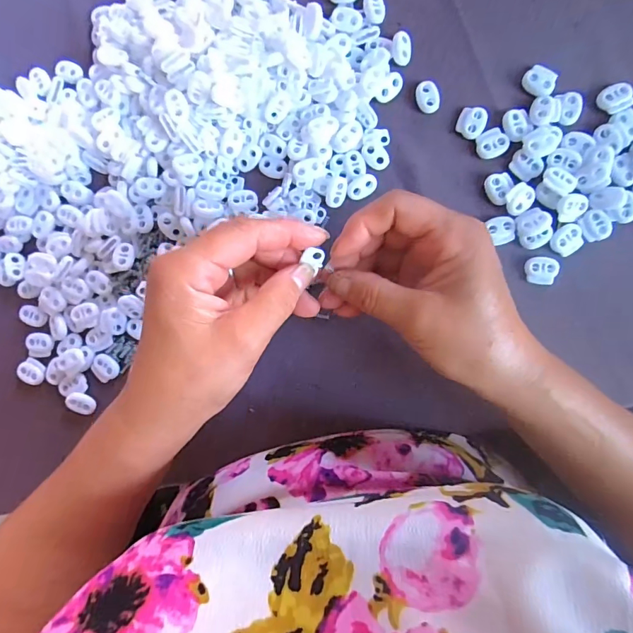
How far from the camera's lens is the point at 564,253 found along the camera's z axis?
0.298m

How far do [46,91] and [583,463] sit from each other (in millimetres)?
472

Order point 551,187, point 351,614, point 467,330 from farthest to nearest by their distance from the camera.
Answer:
point 551,187, point 467,330, point 351,614

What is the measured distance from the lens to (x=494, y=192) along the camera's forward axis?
11.78 inches

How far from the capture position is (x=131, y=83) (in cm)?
31.5

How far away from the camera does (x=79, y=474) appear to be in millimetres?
223

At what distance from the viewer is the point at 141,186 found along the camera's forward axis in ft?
1.047

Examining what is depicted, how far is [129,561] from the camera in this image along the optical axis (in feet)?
0.598

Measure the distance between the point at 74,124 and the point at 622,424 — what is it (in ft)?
1.385

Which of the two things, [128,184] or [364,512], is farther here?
[128,184]

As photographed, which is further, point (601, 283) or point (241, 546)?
point (601, 283)

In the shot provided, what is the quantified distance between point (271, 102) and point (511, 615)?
319 mm

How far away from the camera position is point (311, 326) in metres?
0.316

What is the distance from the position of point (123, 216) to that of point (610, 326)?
372 millimetres

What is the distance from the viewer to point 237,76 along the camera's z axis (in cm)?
30.0

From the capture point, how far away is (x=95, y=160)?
12.95 inches

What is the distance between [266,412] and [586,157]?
0.295m

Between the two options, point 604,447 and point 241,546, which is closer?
point 241,546

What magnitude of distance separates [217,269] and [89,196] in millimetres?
193

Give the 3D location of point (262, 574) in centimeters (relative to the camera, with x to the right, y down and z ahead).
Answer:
(-2.3, 10.9, 17.8)

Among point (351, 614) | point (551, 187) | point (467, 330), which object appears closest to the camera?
point (351, 614)

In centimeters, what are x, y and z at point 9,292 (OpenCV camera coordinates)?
(-25.3, -2.0, 34.8)

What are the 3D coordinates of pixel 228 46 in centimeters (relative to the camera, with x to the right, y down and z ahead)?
(-6.3, -19.2, 30.1)
